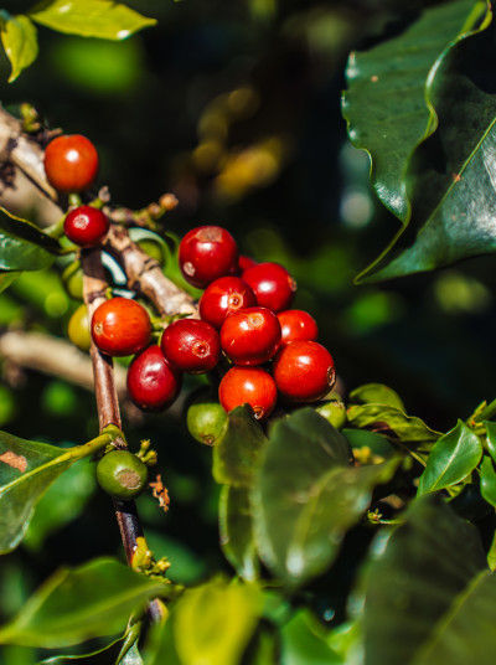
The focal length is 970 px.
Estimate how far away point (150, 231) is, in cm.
30.0
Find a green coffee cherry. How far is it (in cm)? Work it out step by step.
Position in the image: (122, 474)
Opposite edges: (99, 462), (144, 486)
Size in pixels = sqrt((144 - 99)^2 + (486 - 462)^2) = 51 px
Real size: about 1.2 cm
Distance = focal length * real size / size in pixels = 970 * 1.2 / 51 = 22.8 cm
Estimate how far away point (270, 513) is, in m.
0.186
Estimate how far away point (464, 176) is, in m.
0.250
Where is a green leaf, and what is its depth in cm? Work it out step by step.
Position in the image: (308, 495)
Opposite edges: (289, 583), (324, 419)
Size in pixels = sqrt((324 - 289)^2 + (583 - 419)^2) = 168 px
Real size: about 3.3 cm
Distance = focal length * real size / size in pixels = 970 * 3.3 / 168 = 19.1 cm
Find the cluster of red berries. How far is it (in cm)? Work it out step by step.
Position in the image: (221, 333)
Opposite edges: (92, 320), (330, 355)
Size in pixels = sqrt((330 - 92)^2 + (355 - 320)^2) = 241 px
Real size: about 6.3 cm
Distance = focal length * real size / size in pixels = 970 * 6.3 / 241 = 25.4 cm
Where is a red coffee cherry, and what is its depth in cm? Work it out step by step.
Position in the image: (304, 371)
Opposite edges: (280, 350), (326, 392)
Size in pixels = sqrt((326 - 280)^2 + (392 - 350)^2) = 62 px
Real size: about 1.6 cm
Distance = focal length * real size / size in pixels = 970 * 1.6 / 62 = 25.0 cm
